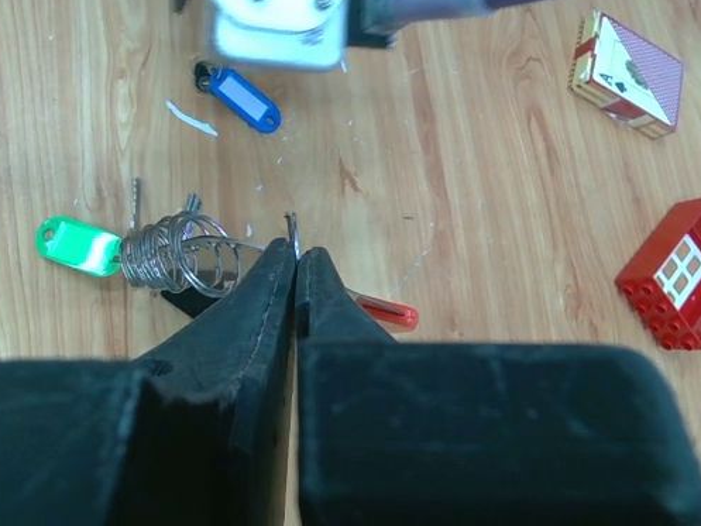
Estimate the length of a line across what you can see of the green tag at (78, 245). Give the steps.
Physical size: about 4.0 cm
Opposite edges: (39, 232), (116, 258)
Apparent size = sqrt((116 - 39)^2 + (258 - 232)^2) = 81 px
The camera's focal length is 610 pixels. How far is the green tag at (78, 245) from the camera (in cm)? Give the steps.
Distance = focal length * physical size / apparent size = 610 * 4.0 / 81 = 30.1 cm
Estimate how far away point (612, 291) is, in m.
0.431
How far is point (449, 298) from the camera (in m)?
0.381
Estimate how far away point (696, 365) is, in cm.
44.3
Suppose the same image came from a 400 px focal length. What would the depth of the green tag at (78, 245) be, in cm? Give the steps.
Distance = focal length * physical size / apparent size = 400 * 4.0 / 81 = 19.8 cm
